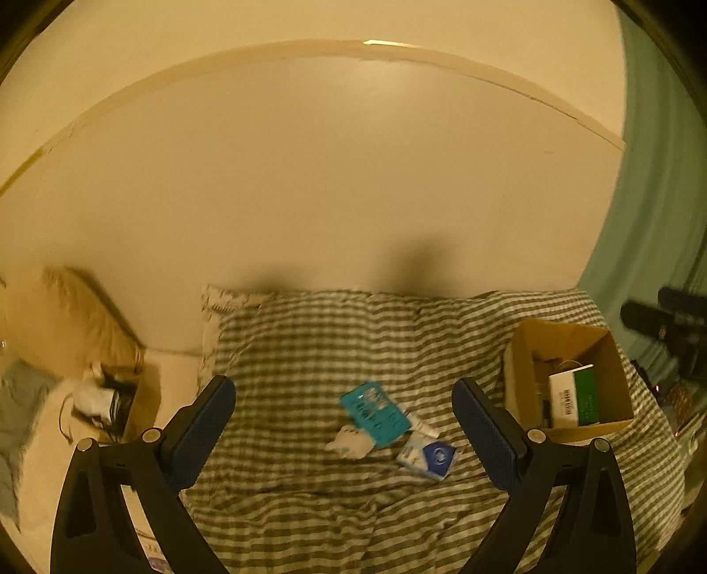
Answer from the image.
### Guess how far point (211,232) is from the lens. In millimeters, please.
402 millimeters

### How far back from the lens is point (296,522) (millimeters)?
214 millimeters

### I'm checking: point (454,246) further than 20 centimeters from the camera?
Yes

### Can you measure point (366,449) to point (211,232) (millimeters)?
395 millimeters

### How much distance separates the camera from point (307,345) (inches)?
15.2 inches

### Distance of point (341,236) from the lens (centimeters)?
42.6 centimeters

